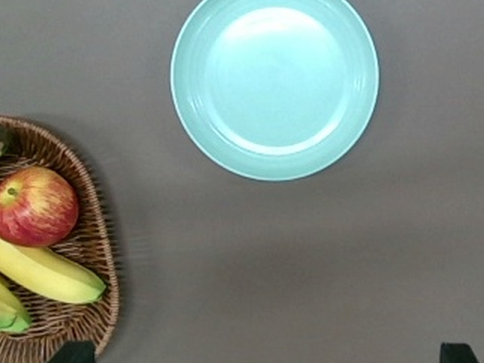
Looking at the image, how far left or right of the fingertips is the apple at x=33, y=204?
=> Left 9.3 in
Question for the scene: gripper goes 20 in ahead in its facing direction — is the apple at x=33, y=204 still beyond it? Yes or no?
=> No
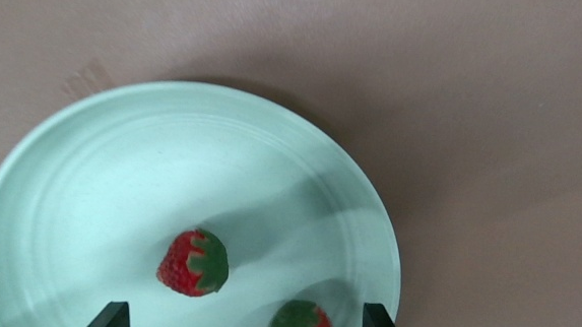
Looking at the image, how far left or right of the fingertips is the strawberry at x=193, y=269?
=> Left 1.0 in
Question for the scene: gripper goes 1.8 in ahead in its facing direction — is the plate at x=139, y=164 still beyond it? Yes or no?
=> No
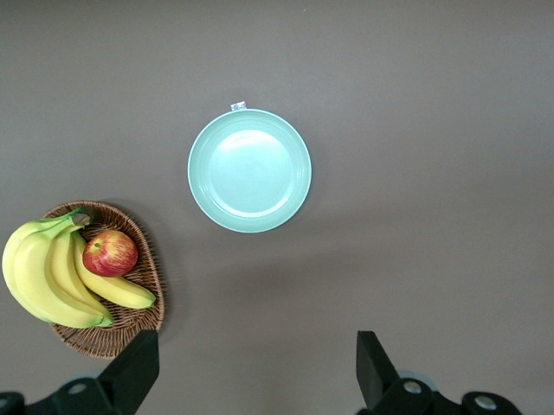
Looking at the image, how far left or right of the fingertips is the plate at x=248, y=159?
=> Left 1.6 in
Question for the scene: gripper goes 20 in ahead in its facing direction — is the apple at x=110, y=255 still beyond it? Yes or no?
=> No
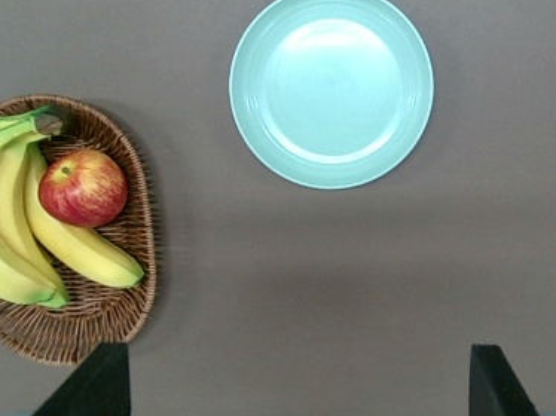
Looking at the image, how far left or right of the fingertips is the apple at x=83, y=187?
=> Left 8.9 in
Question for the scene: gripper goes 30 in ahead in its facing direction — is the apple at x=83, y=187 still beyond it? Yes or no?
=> No
